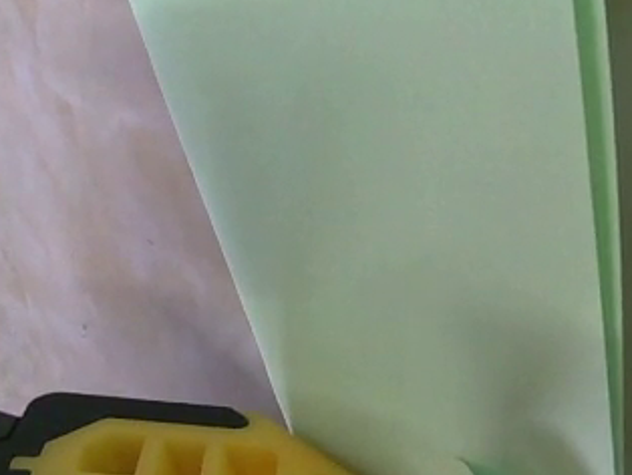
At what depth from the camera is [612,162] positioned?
8.3cm

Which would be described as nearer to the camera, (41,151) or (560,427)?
(560,427)

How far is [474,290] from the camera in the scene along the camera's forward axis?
0.348 feet

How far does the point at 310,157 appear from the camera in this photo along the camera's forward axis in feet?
0.41

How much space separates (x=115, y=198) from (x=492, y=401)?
0.12 meters

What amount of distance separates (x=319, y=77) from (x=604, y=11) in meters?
0.05

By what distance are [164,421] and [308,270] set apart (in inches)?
1.61

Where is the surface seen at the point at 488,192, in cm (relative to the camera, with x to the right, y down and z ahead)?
(2.2, -0.6, 9.8)

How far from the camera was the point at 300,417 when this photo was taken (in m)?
0.15

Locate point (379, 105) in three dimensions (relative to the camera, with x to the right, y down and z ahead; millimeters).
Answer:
(9, -18, 109)

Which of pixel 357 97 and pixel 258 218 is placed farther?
pixel 258 218

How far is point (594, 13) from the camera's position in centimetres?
7.9

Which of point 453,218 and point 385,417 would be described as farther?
point 385,417

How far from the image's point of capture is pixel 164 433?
5.75 inches

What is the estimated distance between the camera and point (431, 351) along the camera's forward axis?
11.7 centimetres

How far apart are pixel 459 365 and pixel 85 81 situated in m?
0.12

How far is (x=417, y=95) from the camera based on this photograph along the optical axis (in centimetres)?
10.3

